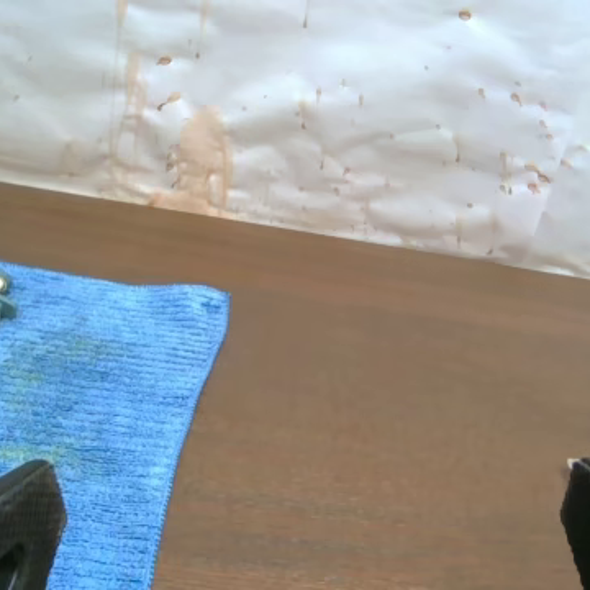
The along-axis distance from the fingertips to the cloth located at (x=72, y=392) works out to twenty centimetres.
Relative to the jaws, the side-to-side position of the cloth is sixteen centimetres to the left.
